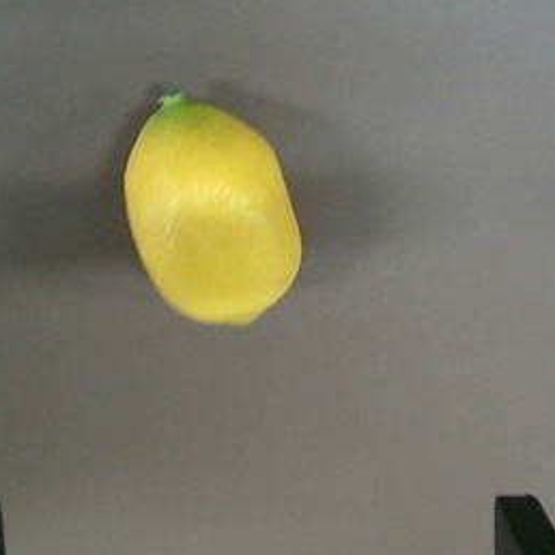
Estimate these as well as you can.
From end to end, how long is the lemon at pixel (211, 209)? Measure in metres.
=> ~0.090 metres
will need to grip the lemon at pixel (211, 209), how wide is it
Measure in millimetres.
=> ~60 millimetres
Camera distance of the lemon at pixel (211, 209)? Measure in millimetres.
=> ~295 millimetres
